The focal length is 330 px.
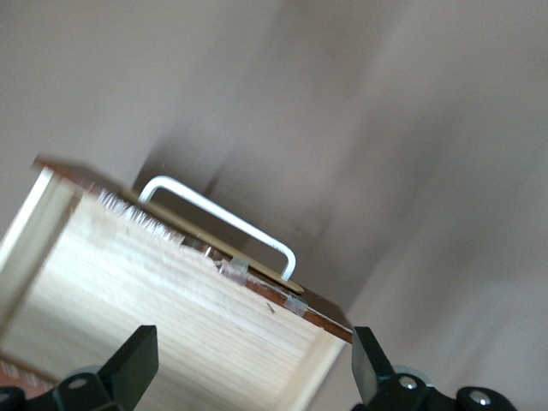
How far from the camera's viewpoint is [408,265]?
0.48 m

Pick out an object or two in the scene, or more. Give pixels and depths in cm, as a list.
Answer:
- tray (171, 291): 36.3 cm

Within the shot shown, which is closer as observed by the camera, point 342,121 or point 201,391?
point 201,391

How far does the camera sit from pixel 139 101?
0.45 m

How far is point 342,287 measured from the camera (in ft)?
1.59

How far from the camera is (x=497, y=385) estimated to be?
1.659 ft

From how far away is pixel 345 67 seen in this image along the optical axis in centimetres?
44.8

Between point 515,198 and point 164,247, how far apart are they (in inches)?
18.96

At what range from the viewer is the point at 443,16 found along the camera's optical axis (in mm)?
442

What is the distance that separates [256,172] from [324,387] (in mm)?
340

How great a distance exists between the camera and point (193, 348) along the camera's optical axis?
1.206 feet

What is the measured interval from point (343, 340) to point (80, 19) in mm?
510

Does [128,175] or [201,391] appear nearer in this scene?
[201,391]

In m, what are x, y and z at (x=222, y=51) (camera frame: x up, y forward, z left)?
(0.211, 0.443, 0.073)

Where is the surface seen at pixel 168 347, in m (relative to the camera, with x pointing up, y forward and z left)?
(-0.153, 0.365, 0.120)

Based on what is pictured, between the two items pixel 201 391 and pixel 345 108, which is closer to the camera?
pixel 201 391

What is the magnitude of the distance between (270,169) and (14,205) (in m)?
0.36

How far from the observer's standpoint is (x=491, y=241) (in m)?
0.48
